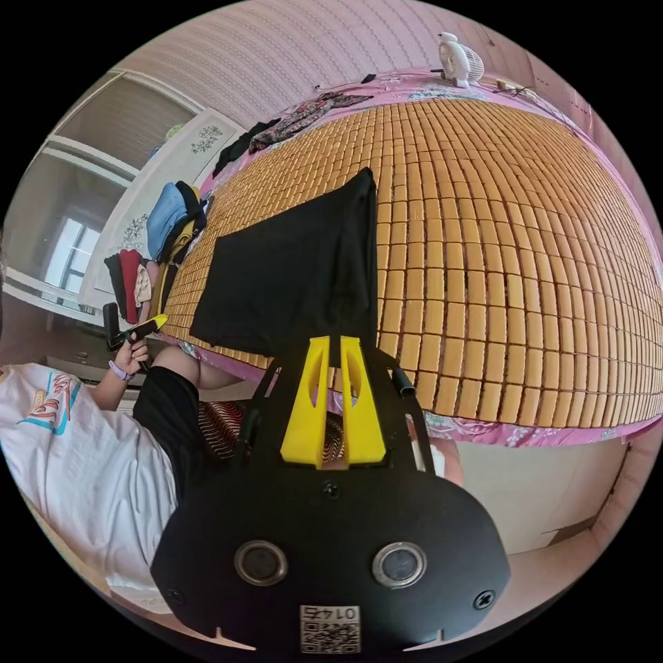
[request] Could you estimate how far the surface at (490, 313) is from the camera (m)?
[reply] 0.152 m
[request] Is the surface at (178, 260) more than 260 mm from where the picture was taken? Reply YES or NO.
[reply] YES
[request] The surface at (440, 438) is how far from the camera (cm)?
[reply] 18.2 cm
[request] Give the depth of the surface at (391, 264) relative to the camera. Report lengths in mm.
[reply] 213 mm
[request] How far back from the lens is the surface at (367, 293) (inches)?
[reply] 8.5 in
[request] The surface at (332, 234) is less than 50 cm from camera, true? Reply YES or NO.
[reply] YES
